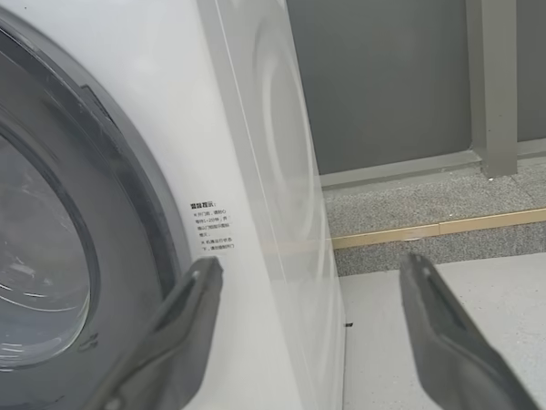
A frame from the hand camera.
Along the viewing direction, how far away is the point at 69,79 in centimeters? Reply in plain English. 34.4 cm or so.
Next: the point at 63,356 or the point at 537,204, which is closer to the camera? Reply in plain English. That would be the point at 63,356.
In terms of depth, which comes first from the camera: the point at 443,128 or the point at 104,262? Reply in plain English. The point at 104,262 is closer to the camera.
